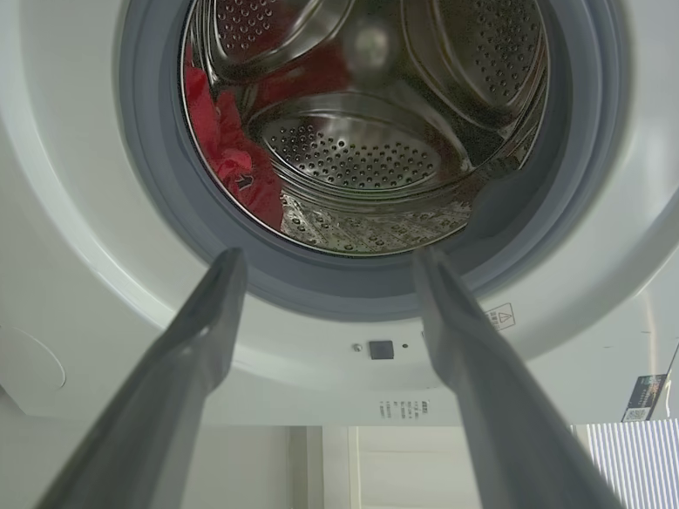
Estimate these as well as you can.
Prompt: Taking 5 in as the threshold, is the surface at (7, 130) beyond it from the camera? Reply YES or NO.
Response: YES

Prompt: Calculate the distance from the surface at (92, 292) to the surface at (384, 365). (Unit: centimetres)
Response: I get 27.9 cm.

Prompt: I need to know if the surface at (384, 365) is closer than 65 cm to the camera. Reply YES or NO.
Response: YES

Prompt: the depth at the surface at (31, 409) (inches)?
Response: Looks like 20.4 in.

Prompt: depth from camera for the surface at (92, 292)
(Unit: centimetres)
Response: Estimated at 38.7 cm.

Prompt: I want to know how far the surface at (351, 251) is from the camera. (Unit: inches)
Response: The camera is 17.2 in from the surface at (351, 251).

